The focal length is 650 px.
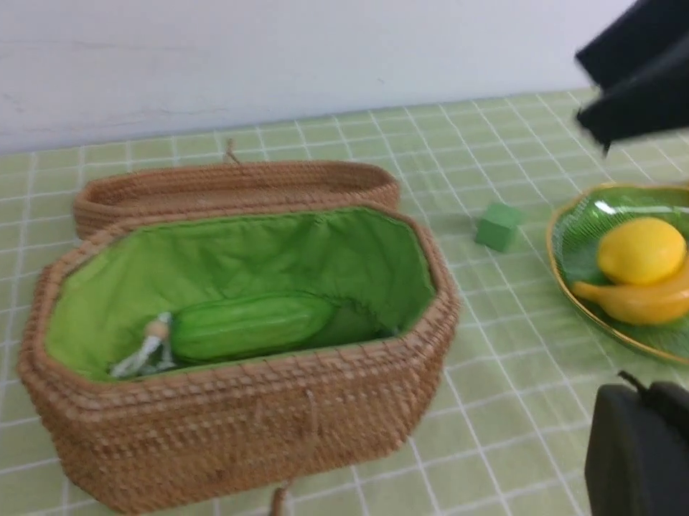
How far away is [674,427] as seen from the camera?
0.307 feet

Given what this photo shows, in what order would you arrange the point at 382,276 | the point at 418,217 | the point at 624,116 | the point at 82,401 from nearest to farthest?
the point at 624,116, the point at 82,401, the point at 382,276, the point at 418,217

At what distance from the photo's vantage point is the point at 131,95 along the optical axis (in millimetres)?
752

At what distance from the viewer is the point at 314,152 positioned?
0.781 metres

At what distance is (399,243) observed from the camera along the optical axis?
0.476 meters

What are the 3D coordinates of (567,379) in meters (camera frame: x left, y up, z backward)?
(-0.193, -0.105, -0.550)

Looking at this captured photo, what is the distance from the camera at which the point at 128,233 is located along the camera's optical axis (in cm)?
47.0

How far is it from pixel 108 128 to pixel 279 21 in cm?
23.3

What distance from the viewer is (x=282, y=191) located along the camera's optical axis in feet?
2.135

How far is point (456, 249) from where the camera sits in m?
0.664

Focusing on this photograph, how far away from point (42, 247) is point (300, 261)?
27.7 cm

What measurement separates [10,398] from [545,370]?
1.412ft

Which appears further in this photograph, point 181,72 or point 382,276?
point 181,72

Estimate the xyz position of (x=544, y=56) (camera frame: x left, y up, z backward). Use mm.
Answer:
(-264, 267, -848)

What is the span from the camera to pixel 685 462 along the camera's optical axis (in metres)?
0.084

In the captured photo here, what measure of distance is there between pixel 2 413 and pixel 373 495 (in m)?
0.281

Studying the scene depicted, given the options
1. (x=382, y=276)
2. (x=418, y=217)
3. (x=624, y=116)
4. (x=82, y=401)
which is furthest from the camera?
(x=418, y=217)

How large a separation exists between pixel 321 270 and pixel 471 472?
195 millimetres

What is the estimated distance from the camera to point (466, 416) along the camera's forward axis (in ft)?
1.711

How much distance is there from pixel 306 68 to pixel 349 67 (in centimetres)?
5.3

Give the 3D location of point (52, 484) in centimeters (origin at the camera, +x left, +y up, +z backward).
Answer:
(20.0, -15.6, -45.9)

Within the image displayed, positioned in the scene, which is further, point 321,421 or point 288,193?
point 288,193
